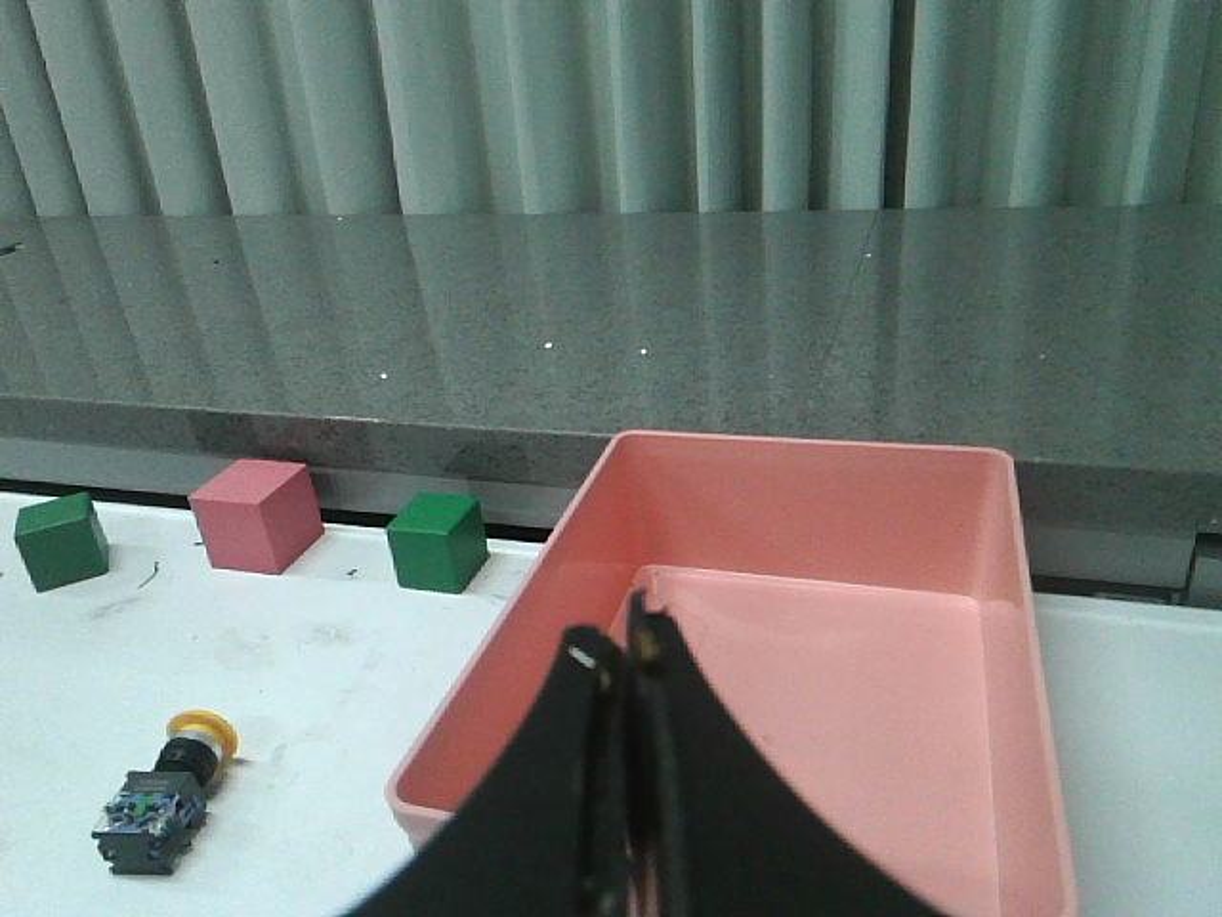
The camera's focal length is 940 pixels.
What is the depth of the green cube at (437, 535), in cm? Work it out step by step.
Physical size ≈ 6.8 cm
Edge pixels: (437, 493), (437, 591)
Size in pixels = 591 - 493 = 98 px
Distance from the camera = focal length × physical size / size in pixels = 940 × 6.8 / 98 = 65.2 cm
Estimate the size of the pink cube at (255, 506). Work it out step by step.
Physical size ≈ 9.3 cm
Edge pixels: (239, 460), (279, 572)
Size in pixels = √((279 - 239)² + (572 - 460)²) = 119 px
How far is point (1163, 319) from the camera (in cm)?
73.2
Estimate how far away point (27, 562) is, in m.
0.68
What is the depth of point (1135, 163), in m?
1.03
